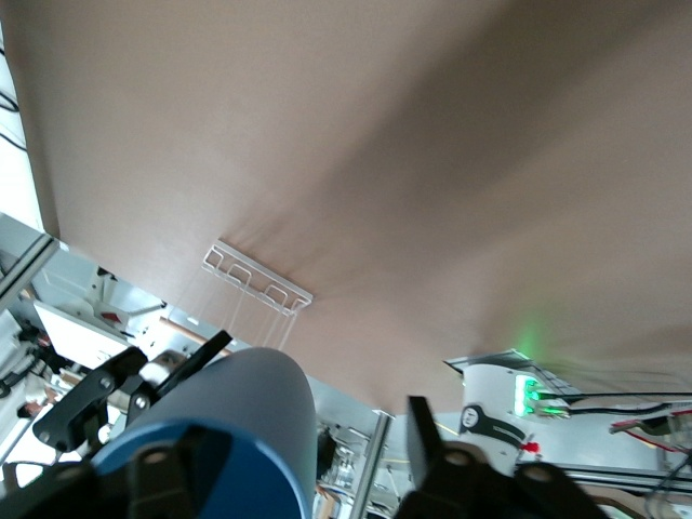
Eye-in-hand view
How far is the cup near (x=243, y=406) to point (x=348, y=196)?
18.1 inches
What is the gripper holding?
a blue cup-like object
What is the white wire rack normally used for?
holding or organizing items
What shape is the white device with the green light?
roughly cylindrical
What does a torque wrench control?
how tightly a bolt is turned
